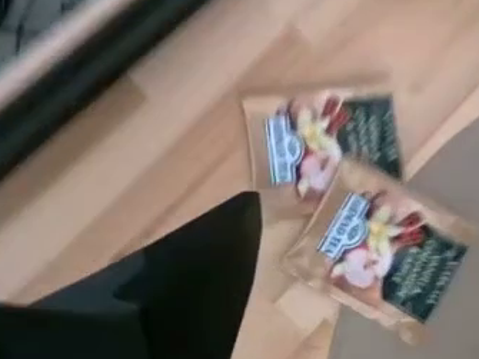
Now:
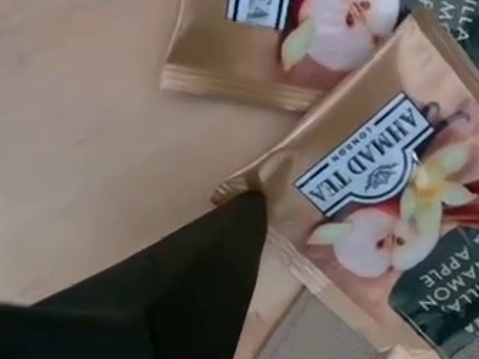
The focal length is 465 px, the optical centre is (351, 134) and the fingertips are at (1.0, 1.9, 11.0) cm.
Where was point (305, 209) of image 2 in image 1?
[325, 260]
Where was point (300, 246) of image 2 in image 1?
[328, 280]
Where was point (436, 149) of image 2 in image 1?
[374, 212]
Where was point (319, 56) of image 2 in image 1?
[312, 187]
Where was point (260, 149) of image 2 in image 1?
[296, 237]
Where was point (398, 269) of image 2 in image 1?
[380, 277]
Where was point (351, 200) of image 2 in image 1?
[344, 248]
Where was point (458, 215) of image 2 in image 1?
[398, 240]
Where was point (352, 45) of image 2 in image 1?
[325, 177]
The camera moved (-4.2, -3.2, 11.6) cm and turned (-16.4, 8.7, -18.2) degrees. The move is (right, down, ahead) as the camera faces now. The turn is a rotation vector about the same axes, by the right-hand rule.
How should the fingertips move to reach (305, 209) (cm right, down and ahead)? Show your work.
Match in image 1: (325, 260)
Lens distortion: small
Corrected for the turn = (325, 260) rotated by (16.4, -8.7, 18.2) degrees = (238, 102)
Disparity in y = 102 − 209 = -107 px
Pixels from centre = 102 − 134 = -32 px
Depth = (focal length × move down − pixels from centre × move ahead) ÷ disparity = (465 × (-3.2) − (-32) × 11.6) ÷ (-107) = (-1488 − (-371.2)) ÷ (-107) = -1116.8 ÷ (-107) = 10.4 cm
Right of the camera = (x − centre x) × depth ÷ focal length = (305 − 351) × 10.4 ÷ 465 = -1.0 cm
Down from the camera = (y − centre y) × depth ÷ focal length = (209 − 134) × 10.4 ÷ 465 = 1.7 cm
Offset = (right, down, depth) − fingertips = (-1.0, 1.7, 10.4) − (1.0, 1.9, 11.0) = (-2.0, -0.2, -0.6) cm
Would the fingertips close on that exact spot? maybe
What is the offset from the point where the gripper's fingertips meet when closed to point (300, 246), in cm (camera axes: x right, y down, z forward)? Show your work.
Match in image 1: (328, 280)
Lens distortion: small
Corrected for the turn = (328, 280) rotated by (16.4, -8.7, 18.2) degrees = (236, 121)
Disparity in y = 121 − 246 = -125 px
Pixels from centre = 121 − 134 = -13 px
Depth = (focal length × move down − pixels from centre × move ahead) ÷ disparity = (465 × (-3.2) − (-13) × 11.6) ÷ (-125) = (-1488 − (-150.8)) ÷ (-125) = -1337.2 ÷ (-125) = 10.7 cm
Right of the camera = (x − centre x) × depth ÷ focal length = (300 − 351) × 10.7 ÷ 465 = -1.2 cm
Down from the camera = (y − centre y) × depth ÷ focal length = (246 − 134) × 10.7 ÷ 465 = 2.6 cm
Offset = (right, down, depth) − fingertips = (-1.2, 2.6, 10.7) − (1.0, 1.9, 11.0) = (-2.2, 0.7, -0.3) cm
Would the fingertips close on that exact spot? maybe
